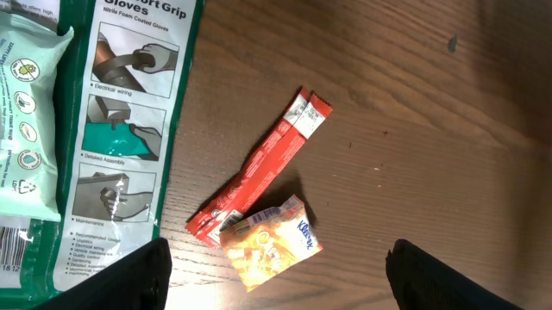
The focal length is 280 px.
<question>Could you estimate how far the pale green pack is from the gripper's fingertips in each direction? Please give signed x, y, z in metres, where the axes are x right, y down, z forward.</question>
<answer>(-0.137, -0.095, 0.061)</answer>
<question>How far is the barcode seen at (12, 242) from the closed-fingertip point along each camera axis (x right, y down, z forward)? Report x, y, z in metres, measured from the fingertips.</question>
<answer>(-0.181, 0.026, 0.095)</answer>
